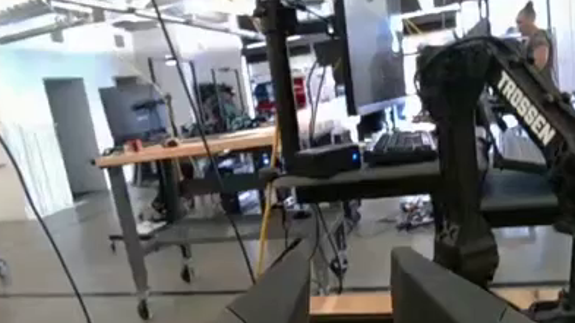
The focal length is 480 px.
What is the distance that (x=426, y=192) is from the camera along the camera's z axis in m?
0.934

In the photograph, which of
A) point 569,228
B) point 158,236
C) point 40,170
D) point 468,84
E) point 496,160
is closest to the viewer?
point 569,228

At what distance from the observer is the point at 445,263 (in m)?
0.625

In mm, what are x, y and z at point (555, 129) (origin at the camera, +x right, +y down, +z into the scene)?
(254, -31, 438)

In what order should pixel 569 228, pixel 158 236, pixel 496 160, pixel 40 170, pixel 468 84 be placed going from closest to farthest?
pixel 569 228 < pixel 468 84 < pixel 496 160 < pixel 158 236 < pixel 40 170

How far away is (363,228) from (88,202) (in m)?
3.520

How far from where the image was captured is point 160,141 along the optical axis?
129.23 inches

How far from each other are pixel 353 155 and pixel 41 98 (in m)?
5.343

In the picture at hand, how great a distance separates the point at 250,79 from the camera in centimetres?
524.1

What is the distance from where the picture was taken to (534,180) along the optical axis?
38.55 inches

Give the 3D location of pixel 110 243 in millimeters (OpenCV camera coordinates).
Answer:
(-1668, 779, 4511)

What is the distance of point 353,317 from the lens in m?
0.770

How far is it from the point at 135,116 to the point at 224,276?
1447 millimetres

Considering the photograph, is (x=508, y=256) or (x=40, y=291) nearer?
(x=508, y=256)

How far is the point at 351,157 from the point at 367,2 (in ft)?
1.084

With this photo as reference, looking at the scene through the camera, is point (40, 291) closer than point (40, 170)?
Yes

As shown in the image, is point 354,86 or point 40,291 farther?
point 40,291

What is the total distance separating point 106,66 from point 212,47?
4.736 feet

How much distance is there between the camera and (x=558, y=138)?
1.427ft

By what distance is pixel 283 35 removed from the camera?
107.1 cm

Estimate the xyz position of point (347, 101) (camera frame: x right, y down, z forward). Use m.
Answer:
(0.116, -0.114, 0.913)

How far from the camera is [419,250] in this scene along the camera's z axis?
3193mm

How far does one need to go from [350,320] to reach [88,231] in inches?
191.43
